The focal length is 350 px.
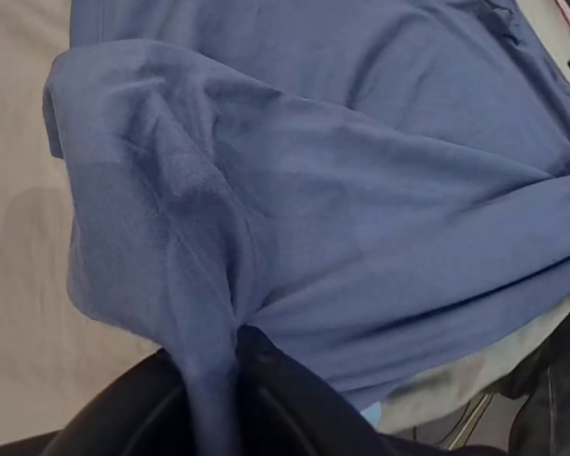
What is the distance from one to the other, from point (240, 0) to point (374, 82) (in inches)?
4.13

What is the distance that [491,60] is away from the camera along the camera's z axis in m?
0.31

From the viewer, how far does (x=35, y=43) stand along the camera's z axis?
5.77 inches

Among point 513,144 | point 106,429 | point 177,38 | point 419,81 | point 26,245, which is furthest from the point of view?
point 513,144

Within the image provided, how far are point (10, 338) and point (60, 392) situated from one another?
35 mm

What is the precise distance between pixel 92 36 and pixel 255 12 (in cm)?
10.2

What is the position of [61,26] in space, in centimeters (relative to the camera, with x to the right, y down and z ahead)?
(-12.9, -11.7, 15.5)

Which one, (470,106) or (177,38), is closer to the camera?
(177,38)

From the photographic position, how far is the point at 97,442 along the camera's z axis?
0.175 ft

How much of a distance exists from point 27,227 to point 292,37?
187 mm

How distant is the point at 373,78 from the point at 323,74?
4.2cm

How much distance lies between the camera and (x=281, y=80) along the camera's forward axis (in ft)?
0.63

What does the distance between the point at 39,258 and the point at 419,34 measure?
0.32 metres

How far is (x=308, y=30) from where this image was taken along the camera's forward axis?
0.681 ft

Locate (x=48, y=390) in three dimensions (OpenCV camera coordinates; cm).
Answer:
(-10.6, 8.2, 13.2)

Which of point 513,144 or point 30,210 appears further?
point 513,144

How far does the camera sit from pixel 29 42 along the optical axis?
14.5cm

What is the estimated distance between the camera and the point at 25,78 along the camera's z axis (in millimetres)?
143

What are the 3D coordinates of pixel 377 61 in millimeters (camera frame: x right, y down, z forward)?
(70, -115, 230)

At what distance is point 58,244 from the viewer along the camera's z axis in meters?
0.14

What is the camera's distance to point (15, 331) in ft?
0.41

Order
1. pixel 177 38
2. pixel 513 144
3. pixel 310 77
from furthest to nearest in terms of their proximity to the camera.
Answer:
pixel 513 144 → pixel 310 77 → pixel 177 38

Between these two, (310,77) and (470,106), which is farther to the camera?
(470,106)
